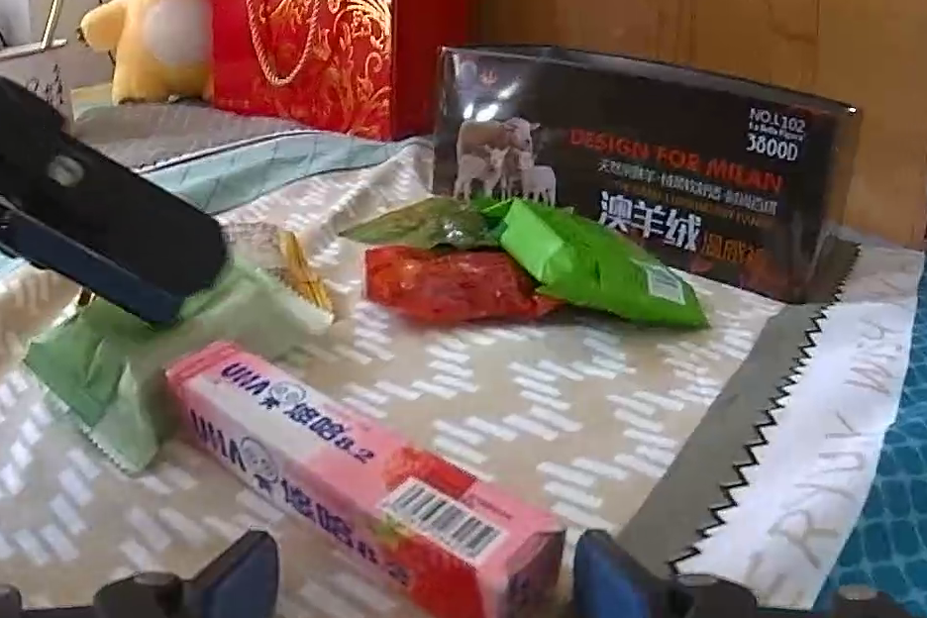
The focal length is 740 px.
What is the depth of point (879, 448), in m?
0.179
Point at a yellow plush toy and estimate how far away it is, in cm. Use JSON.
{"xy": [156, 27], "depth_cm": 58.2}
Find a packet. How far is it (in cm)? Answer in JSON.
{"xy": [580, 263], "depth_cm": 24.1}
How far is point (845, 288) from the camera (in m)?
0.303
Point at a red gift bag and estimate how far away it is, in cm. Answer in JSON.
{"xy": [333, 36], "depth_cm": 50.6}
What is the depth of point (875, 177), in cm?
41.2
